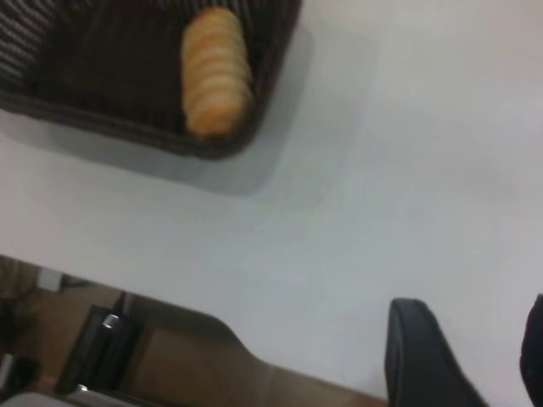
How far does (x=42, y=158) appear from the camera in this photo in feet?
1.717

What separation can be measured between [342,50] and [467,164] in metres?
0.168

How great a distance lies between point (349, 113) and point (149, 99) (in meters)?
0.200

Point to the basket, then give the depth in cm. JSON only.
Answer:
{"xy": [103, 85], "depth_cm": 53.4}

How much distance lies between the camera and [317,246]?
46.4 centimetres

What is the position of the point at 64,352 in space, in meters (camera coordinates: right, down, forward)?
(-0.561, 0.400, 1.439)

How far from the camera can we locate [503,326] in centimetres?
42.7

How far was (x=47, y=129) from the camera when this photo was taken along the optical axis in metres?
0.533

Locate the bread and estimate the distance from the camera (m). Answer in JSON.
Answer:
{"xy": [216, 69], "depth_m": 0.440}

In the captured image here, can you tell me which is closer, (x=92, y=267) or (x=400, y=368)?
(x=400, y=368)

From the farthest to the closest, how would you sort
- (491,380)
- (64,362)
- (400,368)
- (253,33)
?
(64,362)
(253,33)
(491,380)
(400,368)

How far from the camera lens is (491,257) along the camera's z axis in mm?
444

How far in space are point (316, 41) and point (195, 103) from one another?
0.168m

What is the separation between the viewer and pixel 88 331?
1393 mm

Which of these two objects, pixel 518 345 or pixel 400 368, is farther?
pixel 518 345

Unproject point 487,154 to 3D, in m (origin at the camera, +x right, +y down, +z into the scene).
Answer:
(0.200, -0.048, 0.472)

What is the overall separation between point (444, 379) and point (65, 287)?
60.62 inches

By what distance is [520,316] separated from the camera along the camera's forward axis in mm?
428

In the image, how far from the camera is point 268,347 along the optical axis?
1.452 ft
